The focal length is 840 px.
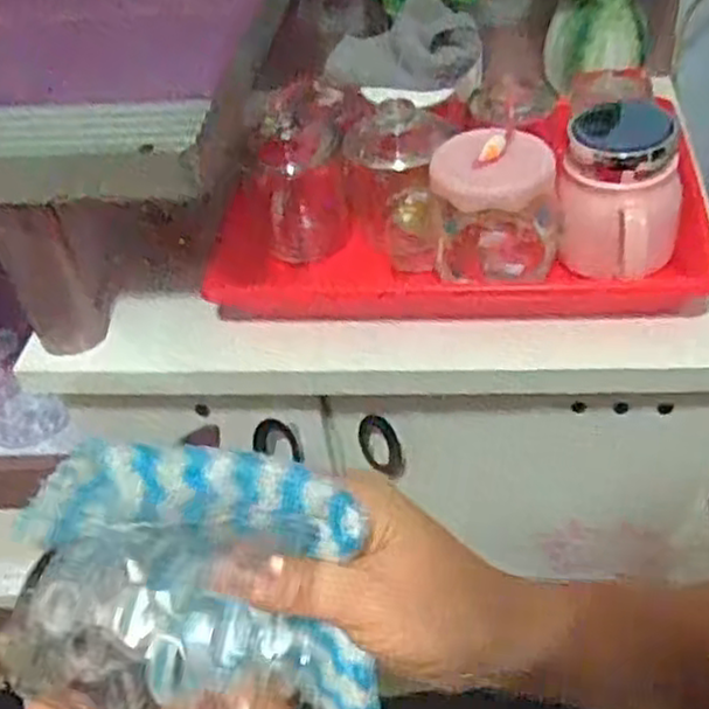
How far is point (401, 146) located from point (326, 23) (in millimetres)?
261

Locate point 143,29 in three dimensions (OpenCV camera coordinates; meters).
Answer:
(-0.203, -0.314, 0.860)

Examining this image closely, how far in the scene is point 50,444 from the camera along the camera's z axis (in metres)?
0.808

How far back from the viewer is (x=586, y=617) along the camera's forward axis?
11.59 inches

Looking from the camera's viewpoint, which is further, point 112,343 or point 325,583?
point 112,343

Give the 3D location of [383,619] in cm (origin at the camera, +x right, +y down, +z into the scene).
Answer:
(1.0, 8.9, 27.7)

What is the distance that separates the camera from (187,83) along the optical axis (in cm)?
92.9

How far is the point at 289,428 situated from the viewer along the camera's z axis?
0.690m

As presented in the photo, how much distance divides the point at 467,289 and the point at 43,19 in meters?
0.523

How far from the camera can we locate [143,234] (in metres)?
0.620

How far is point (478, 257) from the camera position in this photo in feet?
2.029

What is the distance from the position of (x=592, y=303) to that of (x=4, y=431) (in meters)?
0.540

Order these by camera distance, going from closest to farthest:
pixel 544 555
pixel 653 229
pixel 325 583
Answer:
1. pixel 325 583
2. pixel 653 229
3. pixel 544 555

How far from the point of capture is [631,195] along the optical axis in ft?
1.900

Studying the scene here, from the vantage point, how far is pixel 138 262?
630mm

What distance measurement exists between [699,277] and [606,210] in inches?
3.14

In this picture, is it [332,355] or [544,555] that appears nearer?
[332,355]

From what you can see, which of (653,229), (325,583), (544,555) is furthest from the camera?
(544,555)

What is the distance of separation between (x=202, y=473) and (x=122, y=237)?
0.391 m

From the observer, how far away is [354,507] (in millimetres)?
277

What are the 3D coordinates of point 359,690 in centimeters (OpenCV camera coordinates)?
(0.2, 12.7, 31.1)

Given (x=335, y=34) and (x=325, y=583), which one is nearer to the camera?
(x=325, y=583)

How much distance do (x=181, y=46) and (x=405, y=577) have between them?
28.80 inches
